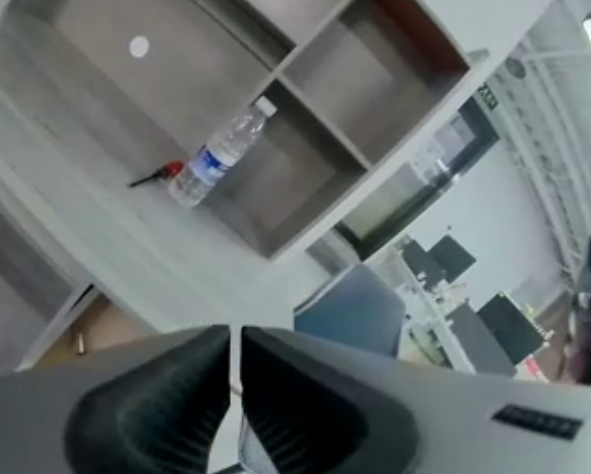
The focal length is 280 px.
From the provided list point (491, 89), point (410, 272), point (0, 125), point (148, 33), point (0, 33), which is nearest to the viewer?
point (0, 125)

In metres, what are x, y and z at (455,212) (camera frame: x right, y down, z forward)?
(2.017, -0.260, 3.465)

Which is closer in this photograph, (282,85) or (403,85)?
(282,85)

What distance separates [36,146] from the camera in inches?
9.49

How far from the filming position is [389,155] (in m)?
0.505

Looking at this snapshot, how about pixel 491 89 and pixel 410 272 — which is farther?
pixel 410 272

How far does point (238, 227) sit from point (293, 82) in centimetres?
33.0

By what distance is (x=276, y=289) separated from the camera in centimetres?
54.0

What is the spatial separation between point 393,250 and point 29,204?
3.611 meters

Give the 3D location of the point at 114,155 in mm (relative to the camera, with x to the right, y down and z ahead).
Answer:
(-278, -122, 368)

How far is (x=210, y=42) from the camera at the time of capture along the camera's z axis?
0.500 m

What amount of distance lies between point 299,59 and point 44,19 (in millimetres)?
648

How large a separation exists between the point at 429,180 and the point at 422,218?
466 mm

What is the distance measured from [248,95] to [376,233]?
3231mm

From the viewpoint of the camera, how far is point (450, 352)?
218.8cm

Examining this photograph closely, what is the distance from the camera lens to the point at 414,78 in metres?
0.557

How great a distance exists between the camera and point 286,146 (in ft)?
2.022

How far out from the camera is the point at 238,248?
52.4cm

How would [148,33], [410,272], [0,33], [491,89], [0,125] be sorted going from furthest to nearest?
[410,272], [491,89], [148,33], [0,33], [0,125]

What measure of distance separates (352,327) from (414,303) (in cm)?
270.0

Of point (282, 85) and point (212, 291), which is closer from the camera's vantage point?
point (212, 291)

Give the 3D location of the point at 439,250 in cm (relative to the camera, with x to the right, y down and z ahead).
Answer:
(158.1, 17.0, 311.1)

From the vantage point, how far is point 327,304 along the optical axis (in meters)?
0.782
